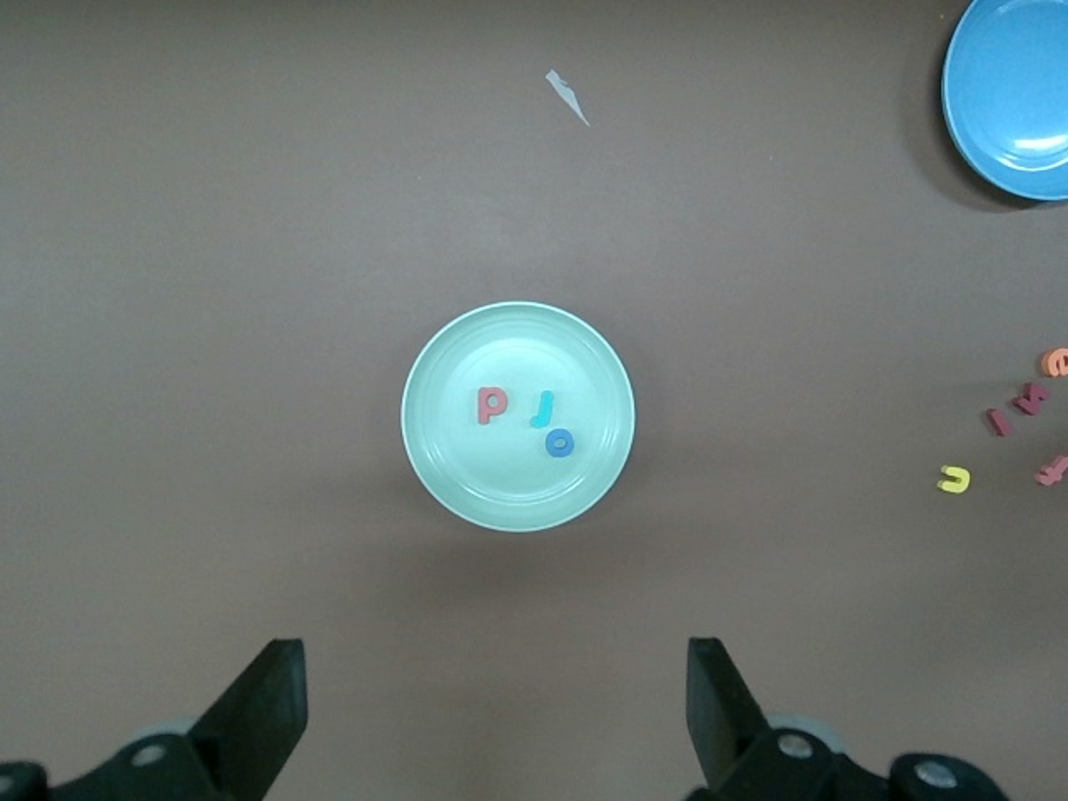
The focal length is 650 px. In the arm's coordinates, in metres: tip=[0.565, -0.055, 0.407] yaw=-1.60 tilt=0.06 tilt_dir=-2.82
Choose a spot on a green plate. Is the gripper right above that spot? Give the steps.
Green plate: at (518, 408)
Spot straight below the gripper: (517, 411)
Offset right in the picture ≈ 0.000 m
Offset up in the picture ≈ 0.002 m
Picture right, in the arm's axes = (cos(yaw), sin(yaw)) = (cos(-1.60), sin(-1.60)) = (-0.029, -1.000)
Picture up, in the arm's axes = (-sin(yaw), cos(yaw)) = (1.000, -0.029)
Move = offset right × picture right + offset up × picture up = 0.000 × (-0.029, -1.000) + 0.002 × (1.000, -0.029) = (0.002, 0.000) m
Target = tip + move = (0.565, -0.055) + (0.002, 0.000) = (0.567, -0.055) m
Distance to move = √(0.002² + 0.000²) = 0.002 m
Lined up (within 0.02 m)? 0.002 < 0.02, so yes
